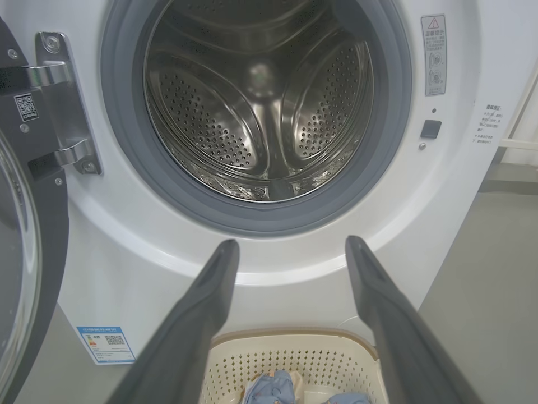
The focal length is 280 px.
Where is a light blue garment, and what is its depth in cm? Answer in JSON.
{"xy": [270, 390], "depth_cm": 40.9}
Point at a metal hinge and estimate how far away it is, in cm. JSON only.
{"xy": [49, 76], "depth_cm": 23.9}
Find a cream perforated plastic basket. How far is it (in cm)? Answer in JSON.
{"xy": [333, 358], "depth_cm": 48.9}
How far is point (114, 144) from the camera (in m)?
0.303
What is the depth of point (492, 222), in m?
1.138
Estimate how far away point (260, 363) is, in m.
0.475
